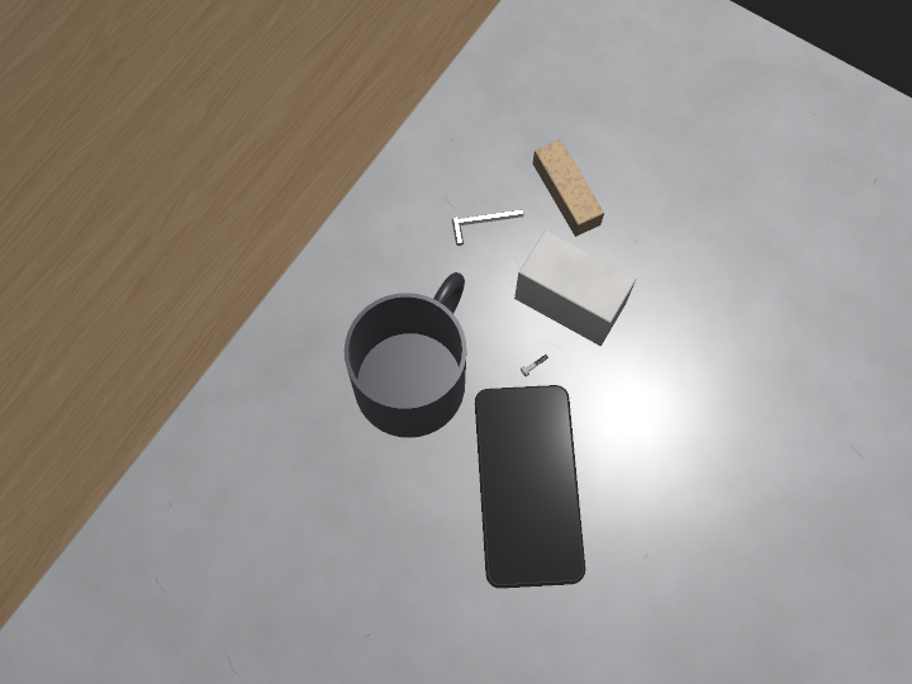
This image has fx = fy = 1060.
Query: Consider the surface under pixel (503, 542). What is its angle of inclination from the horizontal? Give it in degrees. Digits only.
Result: 0
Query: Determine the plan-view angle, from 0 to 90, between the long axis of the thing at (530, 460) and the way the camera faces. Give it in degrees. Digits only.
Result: 4
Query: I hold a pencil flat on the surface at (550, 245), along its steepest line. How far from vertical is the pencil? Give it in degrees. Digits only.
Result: 90
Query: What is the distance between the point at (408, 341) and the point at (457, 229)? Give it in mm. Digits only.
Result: 99
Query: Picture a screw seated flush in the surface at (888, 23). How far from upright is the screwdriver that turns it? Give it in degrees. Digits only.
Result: 90
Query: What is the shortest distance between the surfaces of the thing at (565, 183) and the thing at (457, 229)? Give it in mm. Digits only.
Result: 27
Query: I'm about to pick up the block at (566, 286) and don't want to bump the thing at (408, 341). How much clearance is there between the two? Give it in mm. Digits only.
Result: 39
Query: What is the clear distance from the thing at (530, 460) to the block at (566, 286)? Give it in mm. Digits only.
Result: 44
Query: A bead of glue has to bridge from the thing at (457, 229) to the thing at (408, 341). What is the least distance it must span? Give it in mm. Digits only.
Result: 52
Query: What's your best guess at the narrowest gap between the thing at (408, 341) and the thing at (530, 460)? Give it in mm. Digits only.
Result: 9
